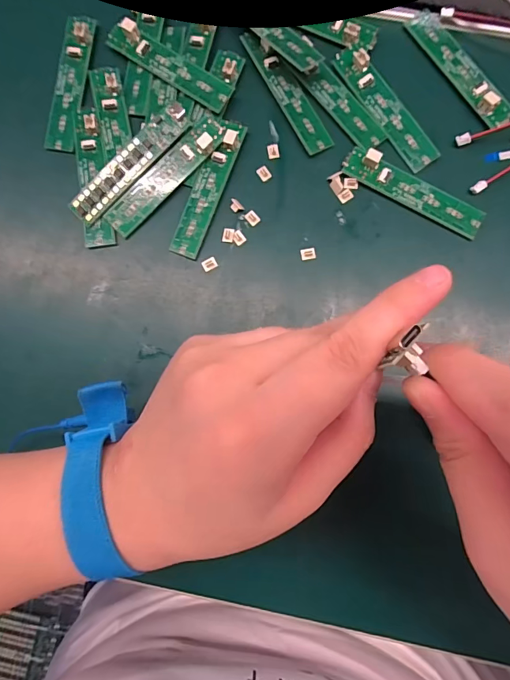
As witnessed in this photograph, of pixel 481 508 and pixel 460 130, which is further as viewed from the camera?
pixel 460 130

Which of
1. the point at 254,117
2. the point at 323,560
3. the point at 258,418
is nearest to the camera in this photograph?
the point at 258,418

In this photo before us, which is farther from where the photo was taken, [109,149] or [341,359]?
[109,149]

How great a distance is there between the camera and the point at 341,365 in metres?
0.114

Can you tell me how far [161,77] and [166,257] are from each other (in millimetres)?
107

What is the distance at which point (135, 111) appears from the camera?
0.780ft

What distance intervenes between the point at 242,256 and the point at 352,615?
0.203 metres

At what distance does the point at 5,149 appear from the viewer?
0.238m

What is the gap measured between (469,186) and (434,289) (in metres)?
0.151

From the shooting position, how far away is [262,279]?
0.228 metres

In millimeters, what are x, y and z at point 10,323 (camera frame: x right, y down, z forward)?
(-144, -10, 233)

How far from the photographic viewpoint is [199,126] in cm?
22.8

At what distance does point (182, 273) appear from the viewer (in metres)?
0.229

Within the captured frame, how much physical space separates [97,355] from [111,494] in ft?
0.326

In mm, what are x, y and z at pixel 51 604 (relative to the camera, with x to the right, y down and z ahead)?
(-267, 346, 521)

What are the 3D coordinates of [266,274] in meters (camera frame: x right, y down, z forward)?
(0.006, -0.038, 0.228)

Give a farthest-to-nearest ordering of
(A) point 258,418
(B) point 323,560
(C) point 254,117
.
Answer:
(C) point 254,117, (B) point 323,560, (A) point 258,418

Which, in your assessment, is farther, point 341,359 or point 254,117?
point 254,117

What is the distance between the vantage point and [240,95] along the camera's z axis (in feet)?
0.788

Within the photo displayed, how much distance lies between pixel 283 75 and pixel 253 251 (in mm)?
107

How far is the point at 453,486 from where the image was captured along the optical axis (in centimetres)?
12.2

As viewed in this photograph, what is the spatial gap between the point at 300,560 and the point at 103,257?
203 millimetres

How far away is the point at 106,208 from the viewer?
0.753ft
